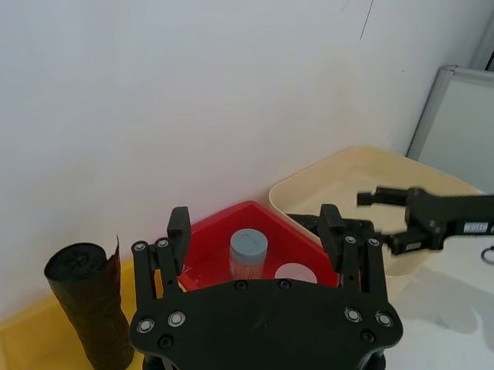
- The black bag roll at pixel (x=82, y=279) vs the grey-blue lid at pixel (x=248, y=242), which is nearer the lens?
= black bag roll
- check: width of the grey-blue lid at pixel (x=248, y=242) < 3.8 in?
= Yep.
